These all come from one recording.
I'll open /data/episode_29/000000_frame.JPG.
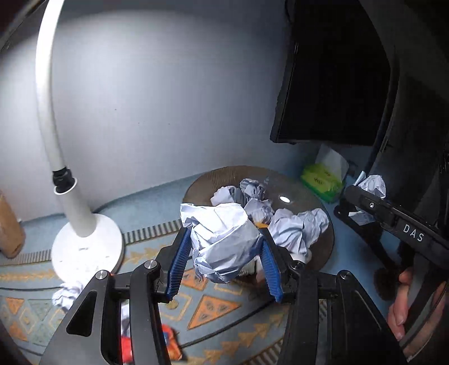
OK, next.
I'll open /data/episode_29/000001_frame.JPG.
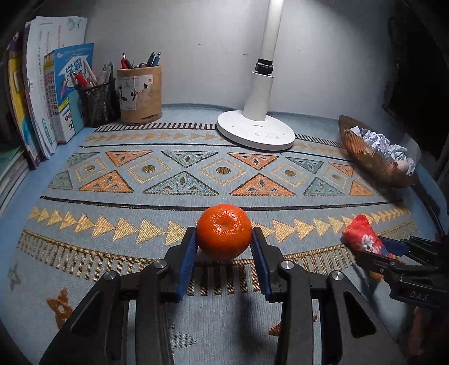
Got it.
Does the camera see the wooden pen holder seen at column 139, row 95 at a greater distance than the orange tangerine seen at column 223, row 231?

yep

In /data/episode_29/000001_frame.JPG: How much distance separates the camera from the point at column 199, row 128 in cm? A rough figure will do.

I'd say 32 centimetres.

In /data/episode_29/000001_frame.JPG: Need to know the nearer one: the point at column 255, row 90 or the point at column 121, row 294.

The point at column 121, row 294 is closest.

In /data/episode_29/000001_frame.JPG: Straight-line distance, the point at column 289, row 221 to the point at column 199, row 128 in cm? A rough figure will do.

~24 centimetres

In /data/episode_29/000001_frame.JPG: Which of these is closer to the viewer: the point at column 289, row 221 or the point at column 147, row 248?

the point at column 147, row 248

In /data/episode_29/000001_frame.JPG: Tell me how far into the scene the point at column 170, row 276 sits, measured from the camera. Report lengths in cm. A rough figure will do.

It's about 7 centimetres away.

